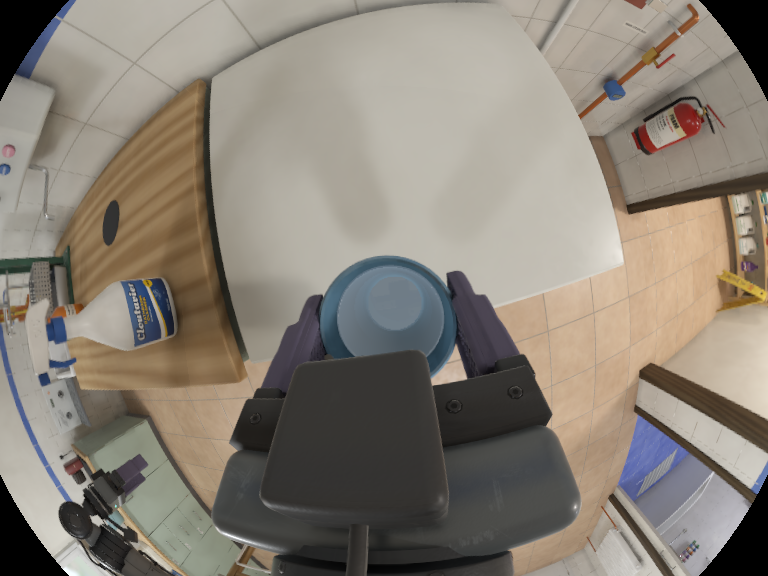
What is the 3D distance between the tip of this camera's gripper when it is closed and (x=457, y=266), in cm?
17.1

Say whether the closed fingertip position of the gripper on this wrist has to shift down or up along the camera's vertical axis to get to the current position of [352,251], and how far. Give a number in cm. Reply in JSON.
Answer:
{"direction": "up", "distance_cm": 5.3}

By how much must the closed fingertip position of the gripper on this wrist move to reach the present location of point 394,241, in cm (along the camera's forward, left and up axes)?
(14.7, -1.1, 6.5)

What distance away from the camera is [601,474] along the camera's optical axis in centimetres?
114.6

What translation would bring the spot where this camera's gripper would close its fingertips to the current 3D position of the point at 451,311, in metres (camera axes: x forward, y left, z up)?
(-0.026, -0.033, -0.004)

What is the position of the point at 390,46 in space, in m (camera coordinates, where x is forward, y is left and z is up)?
(0.278, -0.010, 0.380)

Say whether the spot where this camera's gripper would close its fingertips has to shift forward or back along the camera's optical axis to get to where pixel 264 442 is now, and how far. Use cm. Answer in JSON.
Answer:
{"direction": "back", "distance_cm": 9.8}

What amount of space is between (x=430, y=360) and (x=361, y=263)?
0.231ft

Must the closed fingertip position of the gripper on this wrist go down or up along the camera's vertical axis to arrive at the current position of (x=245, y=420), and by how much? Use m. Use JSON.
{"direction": "down", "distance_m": 0.034}

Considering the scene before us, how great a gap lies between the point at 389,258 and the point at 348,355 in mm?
67

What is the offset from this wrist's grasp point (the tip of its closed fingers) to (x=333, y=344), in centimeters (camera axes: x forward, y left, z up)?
(-1.2, 3.1, -2.4)

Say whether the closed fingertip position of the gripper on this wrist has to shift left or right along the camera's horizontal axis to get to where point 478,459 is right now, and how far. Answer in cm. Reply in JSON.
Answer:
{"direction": "right", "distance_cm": 2.0}

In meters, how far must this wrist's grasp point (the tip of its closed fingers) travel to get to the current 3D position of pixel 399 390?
0.11

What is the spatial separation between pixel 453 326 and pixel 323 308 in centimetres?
7.0

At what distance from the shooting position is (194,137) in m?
0.31

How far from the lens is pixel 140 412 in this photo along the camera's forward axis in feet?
4.82

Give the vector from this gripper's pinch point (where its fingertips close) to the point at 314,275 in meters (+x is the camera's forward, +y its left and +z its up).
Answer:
(0.159, 0.090, 0.025)

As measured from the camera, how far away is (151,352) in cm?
35.2

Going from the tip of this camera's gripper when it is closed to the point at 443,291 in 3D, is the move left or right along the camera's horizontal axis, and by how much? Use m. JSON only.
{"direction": "right", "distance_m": 0.029}

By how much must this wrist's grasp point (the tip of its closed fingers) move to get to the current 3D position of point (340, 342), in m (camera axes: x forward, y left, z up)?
(-0.002, 0.029, -0.025)
